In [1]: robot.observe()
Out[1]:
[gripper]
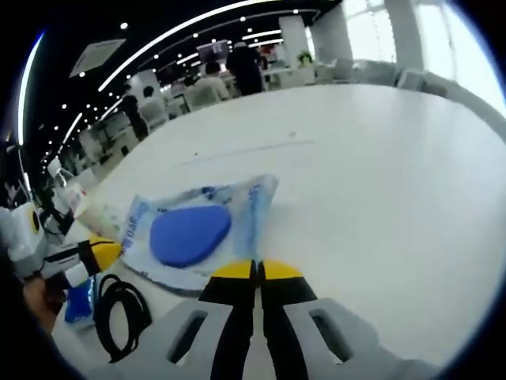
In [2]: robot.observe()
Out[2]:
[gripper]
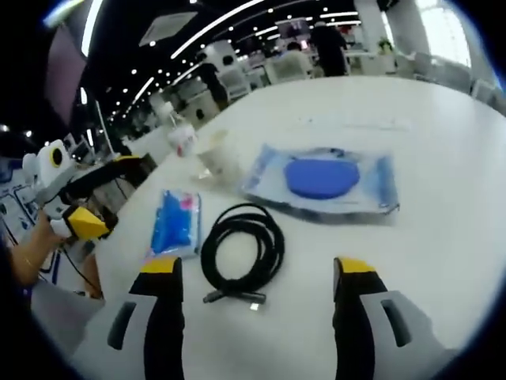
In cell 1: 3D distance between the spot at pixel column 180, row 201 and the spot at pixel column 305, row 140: 21.4 centimetres
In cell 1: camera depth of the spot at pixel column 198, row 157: 31.5 centimetres
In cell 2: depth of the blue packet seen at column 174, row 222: 24.1 centimetres
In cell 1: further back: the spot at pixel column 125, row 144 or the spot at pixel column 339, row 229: the spot at pixel column 125, row 144
